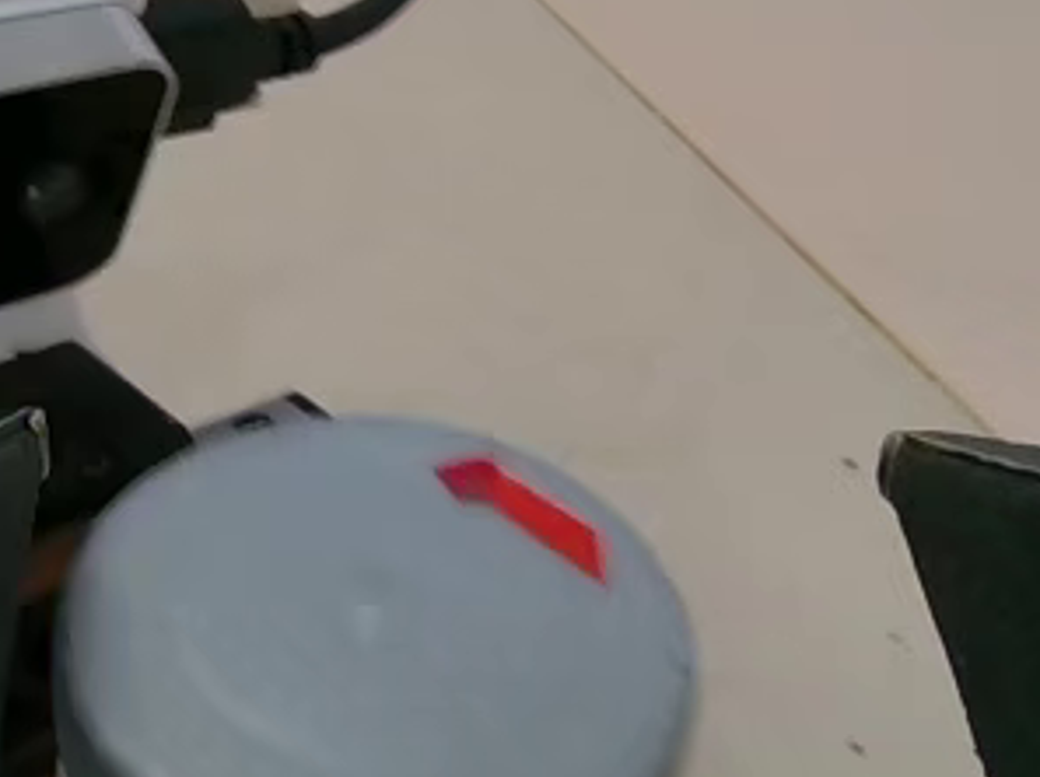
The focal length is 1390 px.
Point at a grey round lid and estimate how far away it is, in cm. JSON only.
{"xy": [376, 659], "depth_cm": 9.7}
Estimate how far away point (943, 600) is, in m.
0.095
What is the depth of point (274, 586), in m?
0.101
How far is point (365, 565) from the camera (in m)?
0.104
